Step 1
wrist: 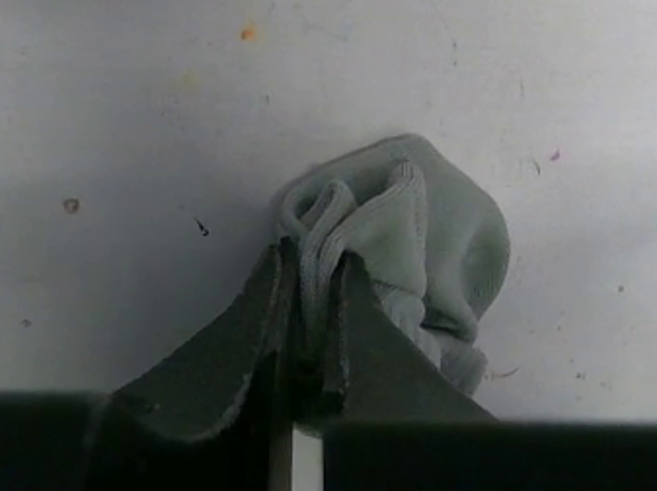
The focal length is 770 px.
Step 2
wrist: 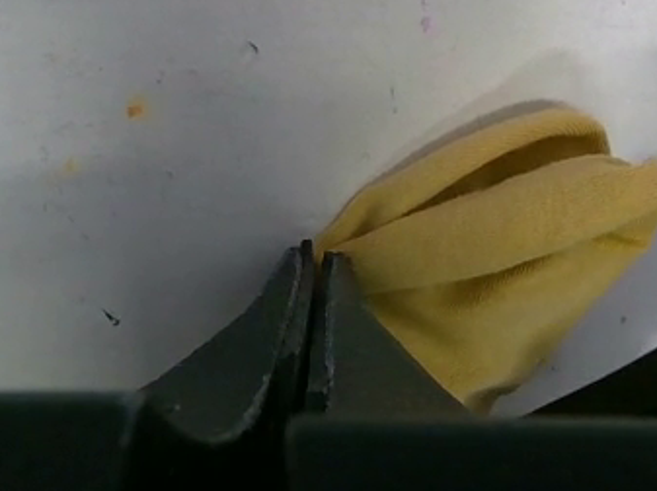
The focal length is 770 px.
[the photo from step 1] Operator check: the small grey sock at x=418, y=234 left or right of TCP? right
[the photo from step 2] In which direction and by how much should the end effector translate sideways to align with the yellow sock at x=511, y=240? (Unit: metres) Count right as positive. 0.037
